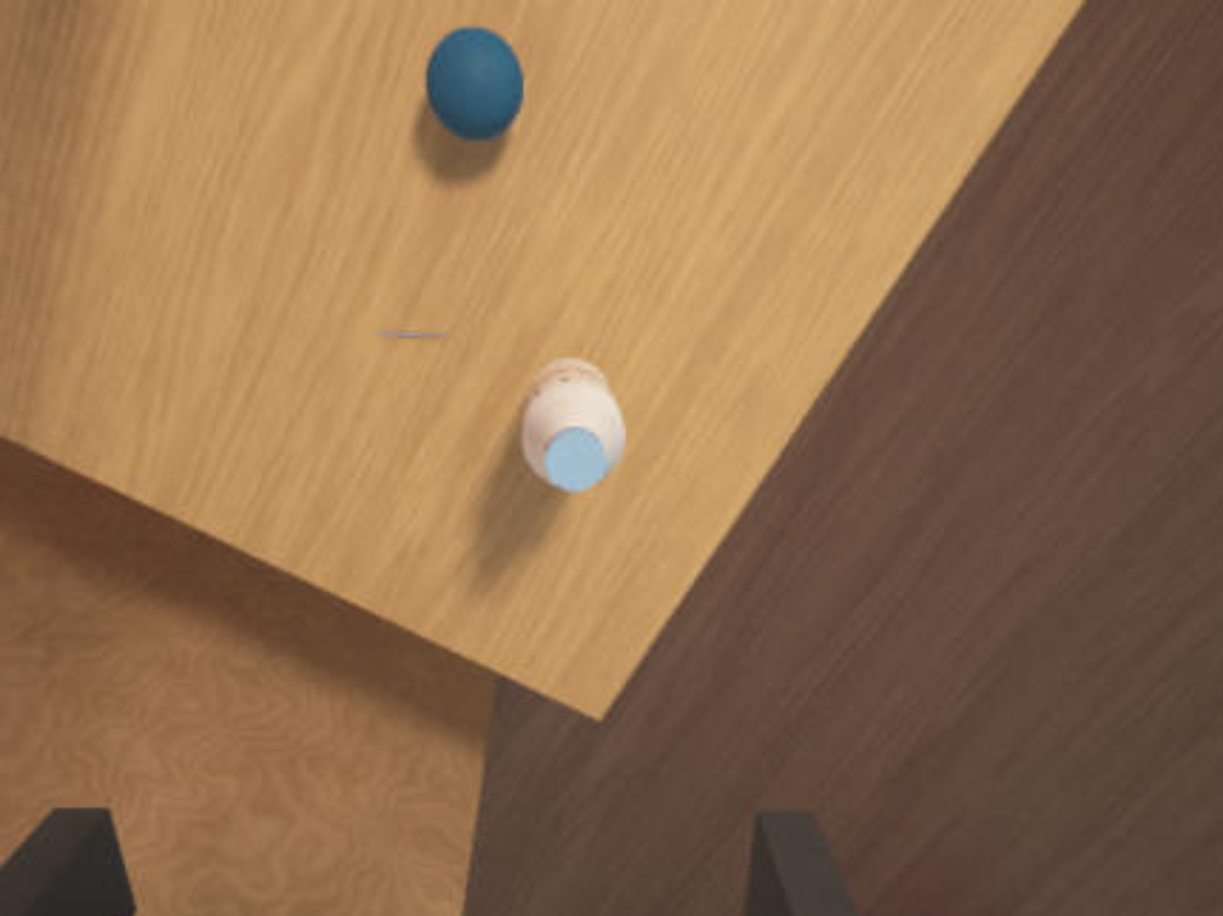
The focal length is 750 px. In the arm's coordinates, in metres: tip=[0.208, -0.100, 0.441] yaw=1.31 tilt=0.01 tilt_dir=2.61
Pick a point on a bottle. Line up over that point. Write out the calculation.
Bottle: at (570, 413)
Going straight down, the gripper lands at: (528, 401)
Error right in the image ≈ 0.026 m
Error up in the image ≈ 0.018 m
Image right, in the arm's axes = (cos(yaw), sin(yaw)) = (cos(1.31), sin(1.31)) = (0.258, 0.966)
Image up, in the arm's axes = (-sin(yaw), cos(yaw)) = (-0.966, 0.258)
Move = error right · image right + error up · image up = 0.026 · (0.258, 0.966) + 0.018 · (-0.966, 0.258) = (-0.011, 0.030) m
Target = tip + move = (0.208, -0.100) + (-0.011, 0.030) = (0.197, -0.070) m
Distance to move = √((-0.011)² + 0.030²) = 0.032 m
Lined up already (within 0.02 m)? 0.032 ≥ 0.02, so no
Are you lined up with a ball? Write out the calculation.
Ball: at (473, 83)
Going straight down, the gripper lands at: (528, 401)
Error right in the image ≈ -0.026 m
Error up in the image ≈ 0.183 m
Image right, in the arm's axes = (cos(yaw), sin(yaw)) = (cos(1.31), sin(1.31)) = (0.258, 0.966)
Image up, in the arm's axes = (-sin(yaw), cos(yaw)) = (-0.966, 0.258)
Move = error right · image right + error up · image up = -0.026 · (0.258, 0.966) + 0.183 · (-0.966, 0.258) = (-0.183, 0.022) m
Target = tip + move = (0.208, -0.100) + (-0.183, 0.022) = (0.025, -0.078) m
Distance to move = √((-0.183)² + 0.022²) = 0.184 m
Lined up (within 0.02 m)? 0.184 ≥ 0.02, so no
